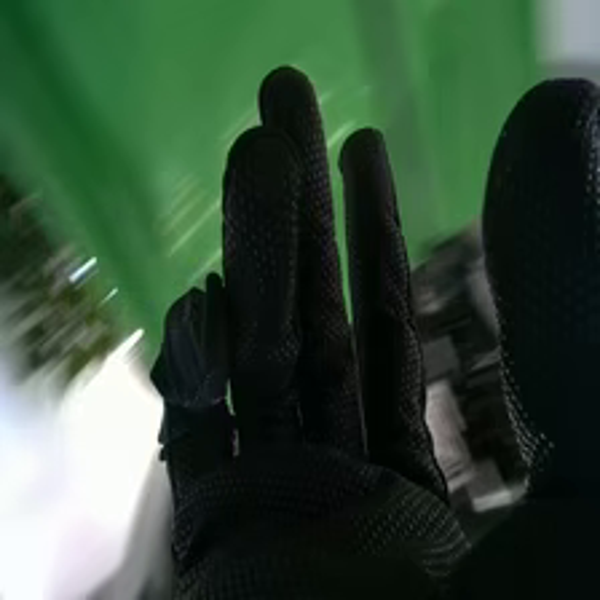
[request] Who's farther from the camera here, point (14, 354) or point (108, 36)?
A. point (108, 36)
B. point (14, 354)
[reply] B. point (14, 354)
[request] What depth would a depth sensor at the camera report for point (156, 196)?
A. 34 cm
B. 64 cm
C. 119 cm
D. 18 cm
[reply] C. 119 cm
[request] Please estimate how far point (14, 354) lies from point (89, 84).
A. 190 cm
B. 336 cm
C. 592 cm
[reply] A. 190 cm
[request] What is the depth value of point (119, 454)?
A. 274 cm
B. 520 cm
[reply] A. 274 cm
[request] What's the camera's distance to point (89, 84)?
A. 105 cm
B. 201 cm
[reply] A. 105 cm
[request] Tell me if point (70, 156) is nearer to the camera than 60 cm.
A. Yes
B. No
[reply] B. No
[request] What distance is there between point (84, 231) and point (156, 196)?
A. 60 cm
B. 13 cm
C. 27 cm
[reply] C. 27 cm
